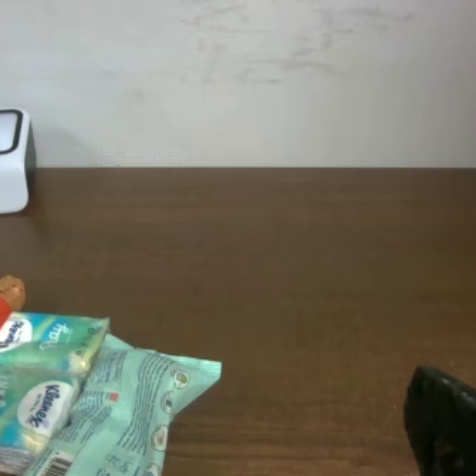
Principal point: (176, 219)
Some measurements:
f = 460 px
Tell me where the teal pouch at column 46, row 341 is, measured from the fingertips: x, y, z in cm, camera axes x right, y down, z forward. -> [-8.8, 4.7, 21.6]
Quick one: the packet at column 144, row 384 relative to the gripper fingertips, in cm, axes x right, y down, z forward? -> [-1.8, 6.1, 17.3]
